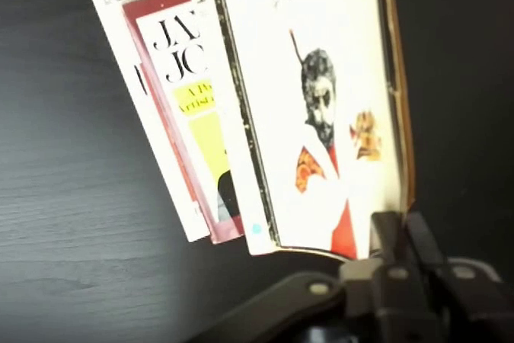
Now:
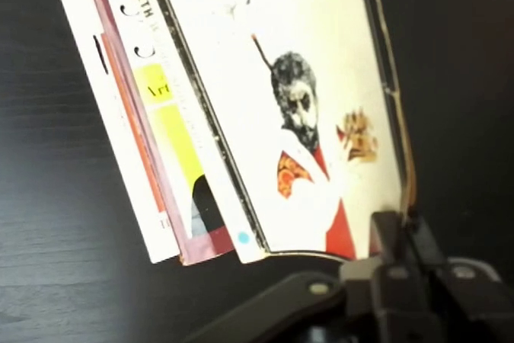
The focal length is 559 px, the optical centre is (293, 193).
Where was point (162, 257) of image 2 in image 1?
[196, 237]
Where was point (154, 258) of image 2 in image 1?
[190, 238]
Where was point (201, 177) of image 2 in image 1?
[226, 173]
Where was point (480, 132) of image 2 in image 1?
[474, 120]
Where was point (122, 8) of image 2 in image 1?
[154, 45]
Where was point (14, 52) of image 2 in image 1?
[75, 82]
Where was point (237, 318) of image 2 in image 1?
on the gripper
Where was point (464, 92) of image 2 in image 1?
[458, 86]
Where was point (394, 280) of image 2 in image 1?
on the gripper
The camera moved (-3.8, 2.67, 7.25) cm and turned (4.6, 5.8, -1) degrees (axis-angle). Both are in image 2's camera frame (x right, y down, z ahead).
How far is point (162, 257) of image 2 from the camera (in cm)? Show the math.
Same point in image 1: (196, 237)
Lens distortion: small
Corrected for the turn = (196, 237) rotated by (-4.6, -5.8, 1) degrees = (134, 282)
Disparity in x = 134 - 162 = -28 px
Pixels from centre = 134 - 293 = -159 px
Depth = (focal length × move right - pixels from centre × move ahead) / disparity = (559 × (-3.8) - (-159) × 7.25) / (-28) = (-2124.2 - (-1152.75)) / (-28) = -971.45 / (-28) = 34.7 cm
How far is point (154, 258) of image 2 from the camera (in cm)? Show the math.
Same point in image 1: (190, 238)
Lens distortion: small
Corrected for the turn = (190, 238) rotated by (-4.6, -5.8, 1) degrees = (128, 283)
Disparity in x = 128 - 154 = -26 px
Pixels from centre = 128 - 293 = -165 px
Depth = (focal length × move right - pixels from centre × move ahead) / disparity = (559 × (-3.8) - (-165) × 7.25) / (-26) = (-2124.2 - (-1196.25)) / (-26) = -927.95 / (-26) = 35.7 cm
